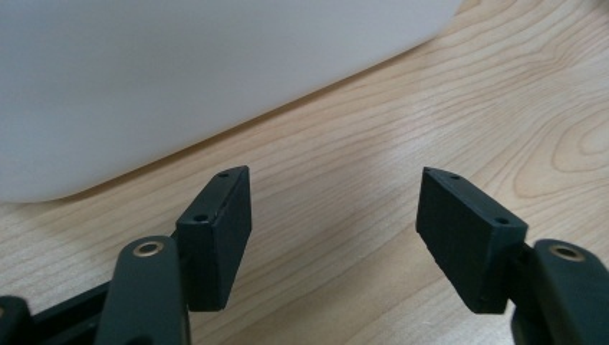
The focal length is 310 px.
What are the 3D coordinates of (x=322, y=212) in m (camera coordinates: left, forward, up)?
(-0.007, 0.132, -0.017)

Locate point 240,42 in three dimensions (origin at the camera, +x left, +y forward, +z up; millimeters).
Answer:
(22, 108, 45)

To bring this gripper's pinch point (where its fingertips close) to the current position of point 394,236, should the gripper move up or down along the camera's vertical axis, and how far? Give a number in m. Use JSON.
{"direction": "down", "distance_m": 0.019}

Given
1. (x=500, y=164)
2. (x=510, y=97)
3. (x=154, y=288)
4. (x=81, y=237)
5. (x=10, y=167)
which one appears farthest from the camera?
(x=510, y=97)

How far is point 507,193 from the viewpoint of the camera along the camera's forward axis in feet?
0.472

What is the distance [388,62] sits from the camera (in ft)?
0.593

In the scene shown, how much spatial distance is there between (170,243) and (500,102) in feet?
0.595

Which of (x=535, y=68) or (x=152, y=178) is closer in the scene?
(x=152, y=178)

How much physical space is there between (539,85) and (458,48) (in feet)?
0.166

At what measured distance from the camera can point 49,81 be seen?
8.4cm

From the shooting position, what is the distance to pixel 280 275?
118 mm

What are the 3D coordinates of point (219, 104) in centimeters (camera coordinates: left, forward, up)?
(3.4, 12.5, 2.8)

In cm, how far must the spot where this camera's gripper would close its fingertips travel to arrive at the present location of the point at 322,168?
3.0

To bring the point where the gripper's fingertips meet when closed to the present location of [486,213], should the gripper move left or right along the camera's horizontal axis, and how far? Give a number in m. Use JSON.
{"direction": "right", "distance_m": 0.033}

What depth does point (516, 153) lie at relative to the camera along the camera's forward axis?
15.6 centimetres

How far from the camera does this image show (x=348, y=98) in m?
0.164

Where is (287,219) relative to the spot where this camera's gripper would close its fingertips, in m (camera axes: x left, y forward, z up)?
(0.017, 0.016, -0.012)

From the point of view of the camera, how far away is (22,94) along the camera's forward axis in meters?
0.083

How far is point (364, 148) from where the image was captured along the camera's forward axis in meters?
0.150

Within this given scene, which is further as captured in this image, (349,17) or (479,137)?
(479,137)

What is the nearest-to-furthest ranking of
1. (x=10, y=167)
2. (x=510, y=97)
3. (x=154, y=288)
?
(x=154, y=288), (x=10, y=167), (x=510, y=97)

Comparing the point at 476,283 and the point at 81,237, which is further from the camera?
the point at 81,237

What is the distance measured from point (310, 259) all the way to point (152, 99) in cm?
8.2

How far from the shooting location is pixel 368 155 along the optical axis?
14.8 cm

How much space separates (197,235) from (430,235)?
0.067 m

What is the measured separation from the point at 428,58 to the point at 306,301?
0.507 feet
